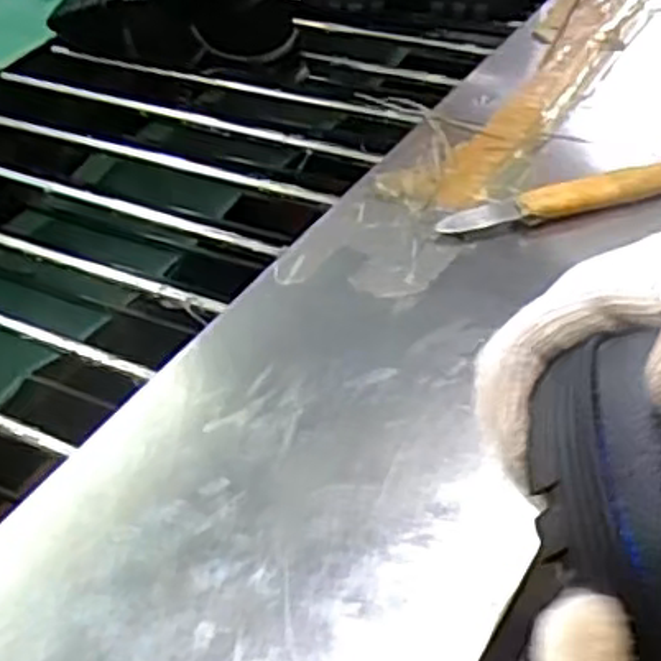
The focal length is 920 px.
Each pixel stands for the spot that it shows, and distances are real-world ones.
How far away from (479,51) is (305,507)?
58.4 cm

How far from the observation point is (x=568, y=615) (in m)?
0.256

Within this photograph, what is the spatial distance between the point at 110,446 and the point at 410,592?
0.605 ft

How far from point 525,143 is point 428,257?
0.146 m

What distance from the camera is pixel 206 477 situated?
0.454 meters

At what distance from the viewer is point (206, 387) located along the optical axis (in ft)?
1.662

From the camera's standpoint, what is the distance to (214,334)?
53.5 centimetres

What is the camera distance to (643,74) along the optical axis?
2.416 feet

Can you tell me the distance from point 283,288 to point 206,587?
0.712 feet

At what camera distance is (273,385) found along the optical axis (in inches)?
19.60

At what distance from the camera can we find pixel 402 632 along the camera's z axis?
370 millimetres

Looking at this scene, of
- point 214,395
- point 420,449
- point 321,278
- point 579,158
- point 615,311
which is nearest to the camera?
point 615,311

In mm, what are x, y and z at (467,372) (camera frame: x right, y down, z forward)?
(73, 23, 487)

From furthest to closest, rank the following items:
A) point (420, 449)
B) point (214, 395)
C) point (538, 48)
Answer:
point (538, 48), point (214, 395), point (420, 449)

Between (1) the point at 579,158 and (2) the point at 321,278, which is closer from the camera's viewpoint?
(2) the point at 321,278

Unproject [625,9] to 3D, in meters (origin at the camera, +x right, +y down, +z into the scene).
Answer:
(0.263, -0.284, 0.825)

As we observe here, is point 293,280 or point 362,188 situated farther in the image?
point 362,188

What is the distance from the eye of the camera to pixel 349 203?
0.640 m

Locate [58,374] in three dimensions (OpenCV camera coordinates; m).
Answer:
(-0.355, 0.060, 1.245)

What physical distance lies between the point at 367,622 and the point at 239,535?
0.258ft

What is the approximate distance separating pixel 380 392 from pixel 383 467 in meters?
0.052

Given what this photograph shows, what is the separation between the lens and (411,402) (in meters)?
0.477

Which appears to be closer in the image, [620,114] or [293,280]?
[293,280]
